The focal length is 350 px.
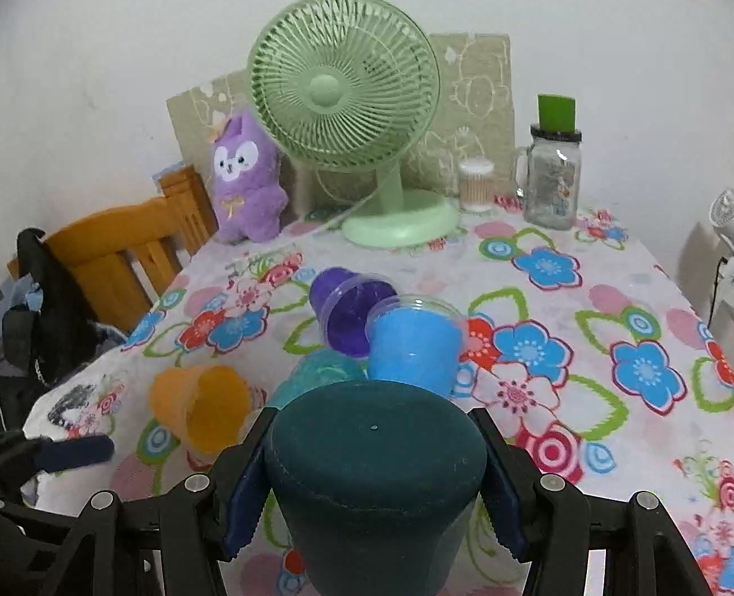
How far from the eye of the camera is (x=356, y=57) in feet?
0.895

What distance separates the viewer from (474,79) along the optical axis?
0.447 meters

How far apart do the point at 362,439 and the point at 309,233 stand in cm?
46.5

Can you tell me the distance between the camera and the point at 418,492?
71 mm

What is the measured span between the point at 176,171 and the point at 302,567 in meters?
0.641

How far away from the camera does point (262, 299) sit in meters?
0.403

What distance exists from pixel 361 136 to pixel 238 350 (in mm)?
257

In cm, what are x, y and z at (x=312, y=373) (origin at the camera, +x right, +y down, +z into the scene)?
(-3.5, 4.8, 21.5)

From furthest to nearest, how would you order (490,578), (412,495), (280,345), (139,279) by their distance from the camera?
1. (139,279)
2. (280,345)
3. (490,578)
4. (412,495)

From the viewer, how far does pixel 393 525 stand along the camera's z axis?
68 mm

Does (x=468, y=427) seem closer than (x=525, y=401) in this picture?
Yes

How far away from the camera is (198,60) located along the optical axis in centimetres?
45.1

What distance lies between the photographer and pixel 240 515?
67 millimetres

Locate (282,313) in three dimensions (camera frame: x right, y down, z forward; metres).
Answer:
(-0.094, 0.017, 0.373)

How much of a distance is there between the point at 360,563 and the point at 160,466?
0.243 metres

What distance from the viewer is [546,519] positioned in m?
0.059

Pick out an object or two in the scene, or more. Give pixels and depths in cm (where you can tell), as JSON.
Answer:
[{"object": "purple plush toy", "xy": [245, 182], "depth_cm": 49.5}, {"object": "floral tabletop", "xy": [629, 447], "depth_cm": 17.5}, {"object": "dark teal cup", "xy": [377, 497], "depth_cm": 7.0}, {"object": "green desk fan", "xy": [347, 100], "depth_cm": 30.6}, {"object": "glass jar mug", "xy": [551, 176]}]

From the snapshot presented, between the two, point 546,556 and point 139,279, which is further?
point 139,279
